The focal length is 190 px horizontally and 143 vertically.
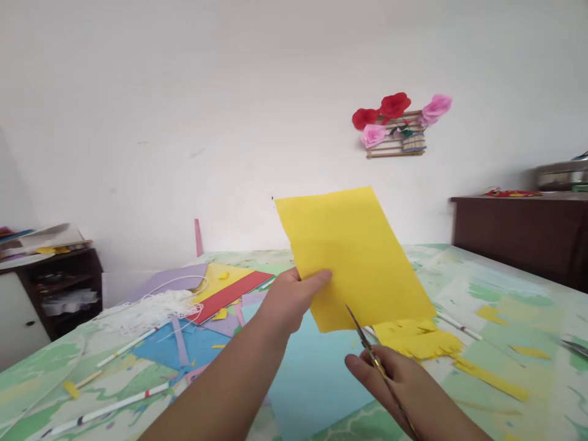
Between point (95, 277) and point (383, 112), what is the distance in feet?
7.025

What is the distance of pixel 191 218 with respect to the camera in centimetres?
103.1

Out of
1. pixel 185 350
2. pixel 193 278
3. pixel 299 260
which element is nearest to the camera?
pixel 299 260

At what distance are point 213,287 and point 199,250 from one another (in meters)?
0.531

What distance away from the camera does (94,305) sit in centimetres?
124.7

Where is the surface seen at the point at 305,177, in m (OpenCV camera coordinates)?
(0.061, -0.306, 1.039)

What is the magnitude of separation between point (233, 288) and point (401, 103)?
1046mm

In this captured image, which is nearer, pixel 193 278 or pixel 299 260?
pixel 299 260

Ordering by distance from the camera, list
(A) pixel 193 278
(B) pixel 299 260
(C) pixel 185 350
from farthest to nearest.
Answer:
(A) pixel 193 278 → (C) pixel 185 350 → (B) pixel 299 260

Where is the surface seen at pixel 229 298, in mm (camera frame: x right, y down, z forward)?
(-182, 292, 526)

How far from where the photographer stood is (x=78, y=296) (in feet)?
4.123

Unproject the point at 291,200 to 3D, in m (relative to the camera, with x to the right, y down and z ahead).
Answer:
(-0.004, -0.034, 0.253)

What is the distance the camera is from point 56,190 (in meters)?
1.161

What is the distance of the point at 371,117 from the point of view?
0.796m

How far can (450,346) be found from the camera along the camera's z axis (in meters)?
0.354

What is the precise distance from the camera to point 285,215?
24.9 centimetres

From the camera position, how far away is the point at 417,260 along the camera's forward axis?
2.501ft

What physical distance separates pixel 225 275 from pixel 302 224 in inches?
22.67

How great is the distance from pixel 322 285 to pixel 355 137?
3.330 ft

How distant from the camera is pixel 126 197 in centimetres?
106.5

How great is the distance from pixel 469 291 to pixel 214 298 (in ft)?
2.256

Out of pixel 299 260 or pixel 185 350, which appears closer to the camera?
pixel 299 260
